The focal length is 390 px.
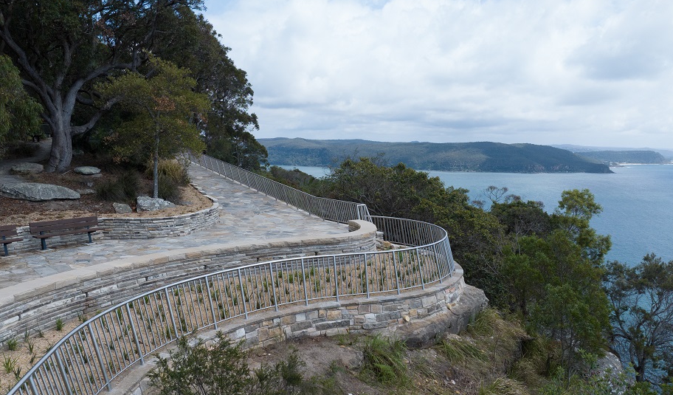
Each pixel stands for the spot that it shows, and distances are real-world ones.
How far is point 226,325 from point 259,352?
0.67 m

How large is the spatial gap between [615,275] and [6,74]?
29.7m

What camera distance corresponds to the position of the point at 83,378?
396 cm

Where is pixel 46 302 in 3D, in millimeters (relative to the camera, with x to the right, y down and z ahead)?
(-4247, 1535, 5660)

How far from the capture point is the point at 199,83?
92.0 ft

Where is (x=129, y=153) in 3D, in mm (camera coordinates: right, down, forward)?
(-7034, -1497, 13239)

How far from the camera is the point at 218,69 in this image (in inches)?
1111

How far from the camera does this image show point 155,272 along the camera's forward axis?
7283mm

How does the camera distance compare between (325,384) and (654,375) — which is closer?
(325,384)

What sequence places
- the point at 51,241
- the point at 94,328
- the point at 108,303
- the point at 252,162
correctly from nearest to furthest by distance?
1. the point at 94,328
2. the point at 108,303
3. the point at 51,241
4. the point at 252,162

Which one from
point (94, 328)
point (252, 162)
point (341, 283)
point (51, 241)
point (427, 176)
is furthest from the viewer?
point (252, 162)

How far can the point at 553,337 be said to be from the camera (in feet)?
31.4

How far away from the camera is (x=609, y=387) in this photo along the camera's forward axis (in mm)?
5030

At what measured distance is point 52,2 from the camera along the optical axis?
485 inches

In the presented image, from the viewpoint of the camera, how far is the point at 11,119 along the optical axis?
1037 centimetres

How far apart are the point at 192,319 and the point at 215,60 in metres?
21.2

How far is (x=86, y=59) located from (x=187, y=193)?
240 inches

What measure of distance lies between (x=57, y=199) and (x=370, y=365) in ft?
35.8

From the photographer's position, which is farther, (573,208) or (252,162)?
(252,162)

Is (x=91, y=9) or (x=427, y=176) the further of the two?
(x=427, y=176)

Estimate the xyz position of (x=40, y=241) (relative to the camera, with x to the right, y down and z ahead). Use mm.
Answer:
(-6810, 1008, 8942)

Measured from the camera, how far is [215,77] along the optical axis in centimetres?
2907

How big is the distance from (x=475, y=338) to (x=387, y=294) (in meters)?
2.51
